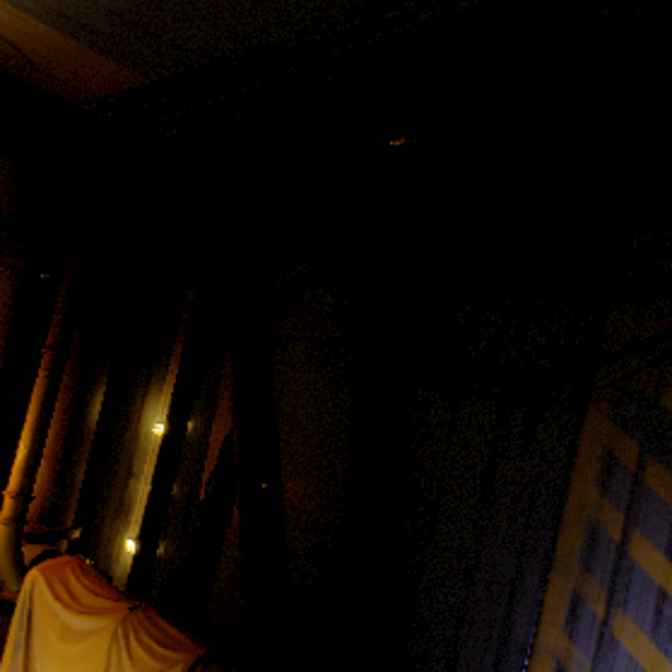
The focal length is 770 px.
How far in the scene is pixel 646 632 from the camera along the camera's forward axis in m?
4.91

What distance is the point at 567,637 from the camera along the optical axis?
520 cm

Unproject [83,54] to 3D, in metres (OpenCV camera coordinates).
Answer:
(-2.32, -2.53, 6.81)

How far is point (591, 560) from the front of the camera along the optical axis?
5228 mm

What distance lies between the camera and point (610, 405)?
17.7 feet

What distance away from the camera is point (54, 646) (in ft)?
21.9

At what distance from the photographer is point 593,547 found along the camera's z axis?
17.2 ft

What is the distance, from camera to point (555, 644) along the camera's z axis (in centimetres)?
524

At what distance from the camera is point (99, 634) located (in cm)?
637

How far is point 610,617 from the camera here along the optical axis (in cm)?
506
